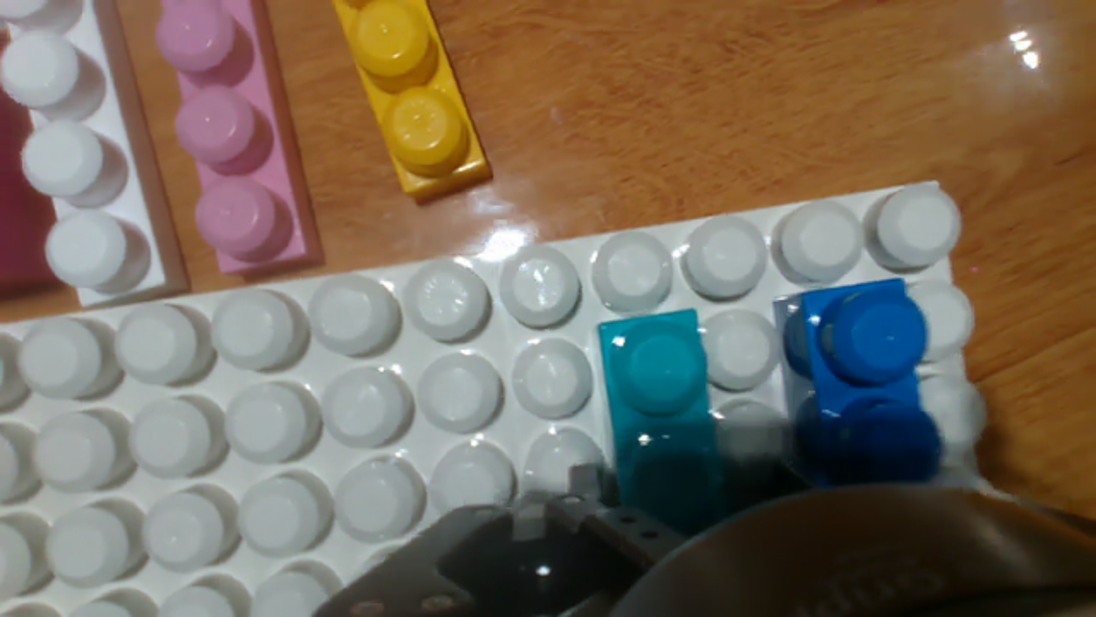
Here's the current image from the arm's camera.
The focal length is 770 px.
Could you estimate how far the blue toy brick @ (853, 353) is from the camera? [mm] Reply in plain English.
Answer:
About 222 millimeters from the camera.
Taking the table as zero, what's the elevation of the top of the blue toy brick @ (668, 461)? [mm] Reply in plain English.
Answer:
It reaches 63 millimeters.
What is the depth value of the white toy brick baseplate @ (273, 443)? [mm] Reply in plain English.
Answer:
253 millimeters from the camera.
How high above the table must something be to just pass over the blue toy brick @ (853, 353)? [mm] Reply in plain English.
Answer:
It reaches 73 millimeters.
